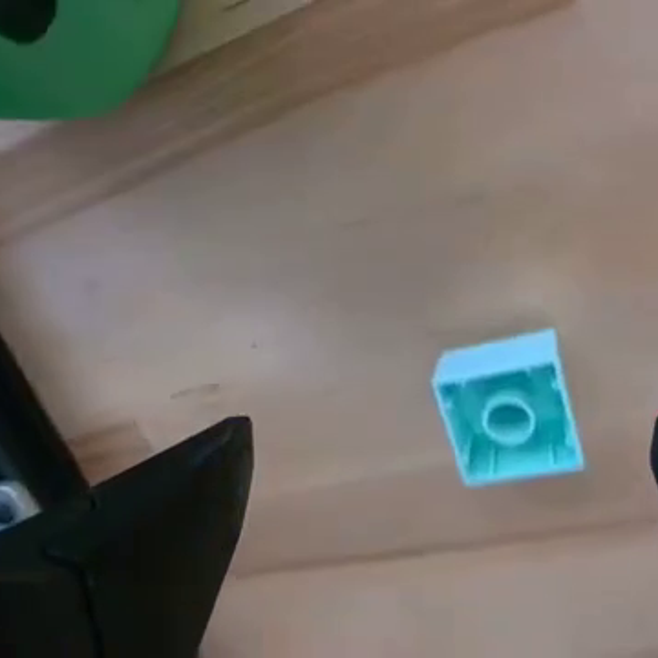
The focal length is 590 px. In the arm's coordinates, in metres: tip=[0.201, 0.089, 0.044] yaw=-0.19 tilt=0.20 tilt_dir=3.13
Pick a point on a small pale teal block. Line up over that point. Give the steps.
Small pale teal block: at (499, 386)
Where the gripper would land: (482, 321)
Offset right in the picture ≈ 0.006 m
Offset up in the picture ≈ -0.011 m
Picture right, in the arm's axes = (cos(yaw), sin(yaw)) = (cos(-0.19), sin(-0.19)) = (0.982, -0.189)
Picture up, in the arm's axes = (-sin(yaw), cos(yaw)) = (0.189, 0.982)
Move = offset right × picture right + offset up × picture up = 0.006 × (0.982, -0.189) + (-0.011) × (0.189, 0.982) = (0.004, -0.012) m
New position = tip + move = (0.201, 0.089) + (0.004, -0.012) = (0.205, 0.077) m
Length of the move = √(0.004² + (-0.012)²) = 0.013 m
Lined up before the move (within 0.02 m)? 0.013 < 0.02, so yes
